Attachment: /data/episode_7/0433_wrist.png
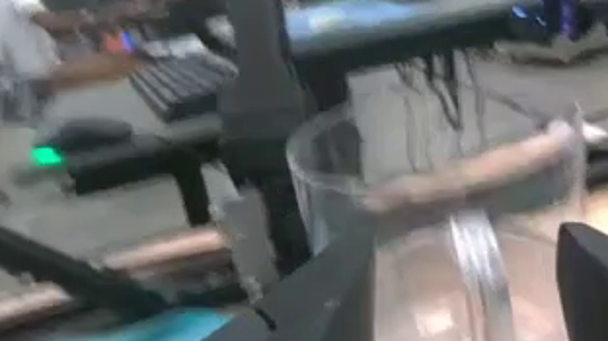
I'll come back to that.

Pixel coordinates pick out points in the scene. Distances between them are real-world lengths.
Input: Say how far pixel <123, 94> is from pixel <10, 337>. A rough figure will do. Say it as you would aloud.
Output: Twenty-six inches
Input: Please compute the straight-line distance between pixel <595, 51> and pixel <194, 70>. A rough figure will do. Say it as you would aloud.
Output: One hundred sixty-four inches
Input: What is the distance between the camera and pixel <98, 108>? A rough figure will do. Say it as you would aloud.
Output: Forty-three inches
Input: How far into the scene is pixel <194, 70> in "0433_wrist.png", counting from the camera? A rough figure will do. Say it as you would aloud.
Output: Forty-four inches
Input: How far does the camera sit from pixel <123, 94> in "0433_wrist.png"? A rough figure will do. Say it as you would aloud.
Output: Forty-six inches
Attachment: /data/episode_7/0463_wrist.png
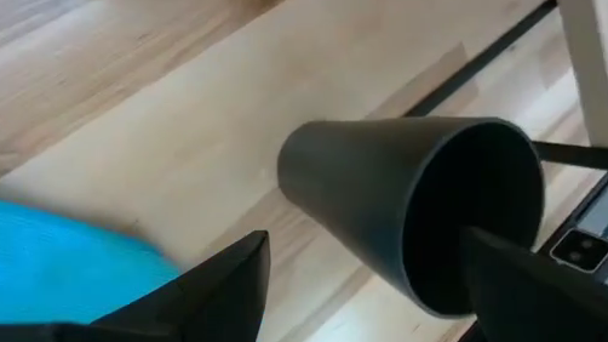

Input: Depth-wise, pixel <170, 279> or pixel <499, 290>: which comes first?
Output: Pixel <499, 290>
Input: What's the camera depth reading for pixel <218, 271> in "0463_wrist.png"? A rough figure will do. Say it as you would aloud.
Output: Three inches
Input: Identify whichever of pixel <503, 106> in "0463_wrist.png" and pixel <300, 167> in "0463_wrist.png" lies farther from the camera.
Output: Pixel <503, 106> in "0463_wrist.png"
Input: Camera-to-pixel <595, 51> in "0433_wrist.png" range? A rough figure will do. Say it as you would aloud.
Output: One hundred seventy-six inches
